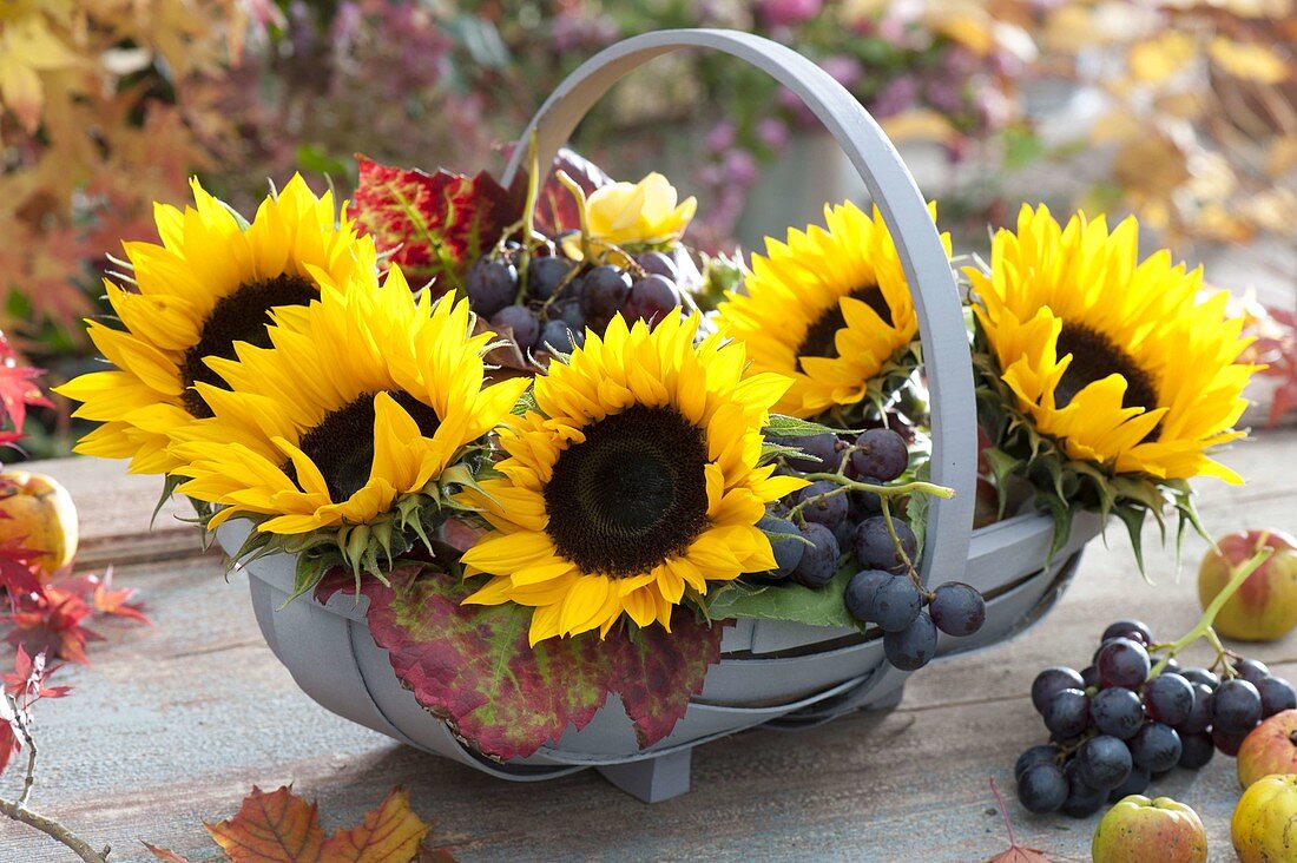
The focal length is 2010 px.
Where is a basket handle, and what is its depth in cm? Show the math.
Pixel: (891, 209)
Edge pixels: (658, 34), (973, 501)
Apparent size = √((973 − 658)² + (501 − 34)²) = 563 px
Physical size ≈ 22.4 cm
Depth = focal length × physical size / apparent size = 2010 × 22.4 / 563 = 80.0 cm
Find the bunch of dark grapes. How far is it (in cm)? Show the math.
Pixel: (866, 545)
Edge pixels: (795, 439), (935, 652)
Apparent size = √((935 − 795)² + (652 − 439)²) = 255 px
Physical size ≈ 10.1 cm
Depth = focal length × physical size / apparent size = 2010 × 10.1 / 255 = 79.6 cm
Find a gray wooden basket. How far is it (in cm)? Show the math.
Pixel: (749, 646)
Edge pixels: (451, 757), (949, 290)
Apparent size = √((949 − 451)² + (757 − 290)²) = 683 px
Physical size ≈ 27.4 cm
Depth = focal length × physical size / apparent size = 2010 × 27.4 / 683 = 80.6 cm
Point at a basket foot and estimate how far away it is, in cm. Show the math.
Pixel: (651, 776)
Edge pixels: (606, 779), (687, 773)
Apparent size = √((687 − 606)² + (779 − 773)²) = 81 px
Physical size ≈ 3.5 cm
Depth = focal length × physical size / apparent size = 2010 × 3.5 / 81 = 86.9 cm
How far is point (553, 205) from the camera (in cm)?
98.0
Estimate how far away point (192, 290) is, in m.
0.814
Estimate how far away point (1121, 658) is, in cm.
86.6
